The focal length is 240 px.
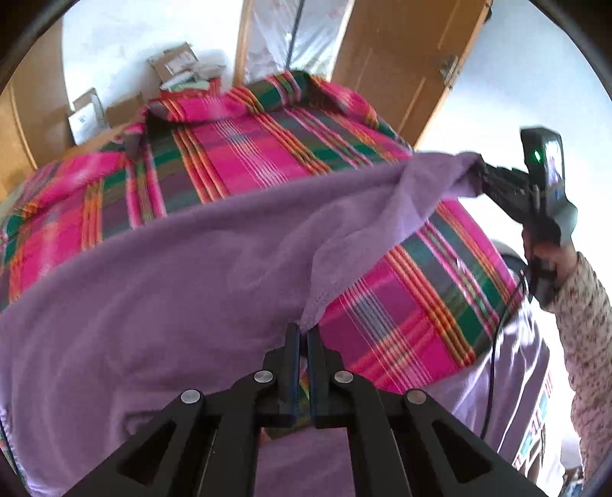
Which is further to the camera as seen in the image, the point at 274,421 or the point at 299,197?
the point at 299,197

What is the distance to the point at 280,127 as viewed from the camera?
30.9cm

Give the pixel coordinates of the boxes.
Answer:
(176, 63)

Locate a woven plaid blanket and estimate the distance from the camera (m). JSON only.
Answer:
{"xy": [248, 153], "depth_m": 0.260}

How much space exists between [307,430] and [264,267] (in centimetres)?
11.4

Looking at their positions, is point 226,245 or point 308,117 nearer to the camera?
point 226,245

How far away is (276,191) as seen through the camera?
192 mm

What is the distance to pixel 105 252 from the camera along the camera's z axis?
0.139 metres

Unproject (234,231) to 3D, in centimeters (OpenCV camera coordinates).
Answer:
(-5.4, -2.9, 17.9)

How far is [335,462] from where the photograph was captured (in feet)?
0.337

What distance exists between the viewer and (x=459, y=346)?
0.600 feet

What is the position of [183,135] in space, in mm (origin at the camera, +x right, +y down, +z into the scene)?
(-172, -192, 265)

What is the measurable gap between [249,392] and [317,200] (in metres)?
0.170

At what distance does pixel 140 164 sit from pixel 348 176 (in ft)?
0.832

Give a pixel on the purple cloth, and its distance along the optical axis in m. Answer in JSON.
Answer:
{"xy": [172, 290], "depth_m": 0.146}

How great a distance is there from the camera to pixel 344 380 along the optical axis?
7.3 centimetres

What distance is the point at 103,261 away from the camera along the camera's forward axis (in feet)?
0.450

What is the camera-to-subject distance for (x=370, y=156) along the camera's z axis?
0.309 m

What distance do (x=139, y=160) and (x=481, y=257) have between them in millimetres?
477

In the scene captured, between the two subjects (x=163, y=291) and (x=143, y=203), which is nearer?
(x=163, y=291)
